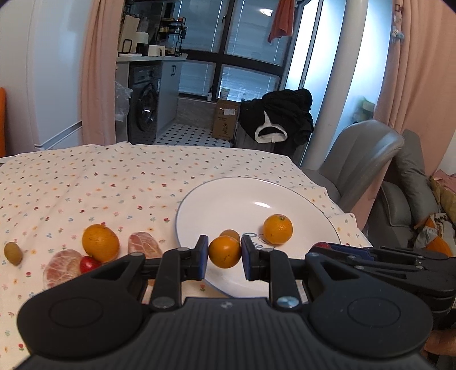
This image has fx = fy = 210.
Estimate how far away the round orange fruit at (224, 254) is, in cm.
14.0
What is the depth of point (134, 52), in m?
1.445
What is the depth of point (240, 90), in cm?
251.8
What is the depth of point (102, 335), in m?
0.040
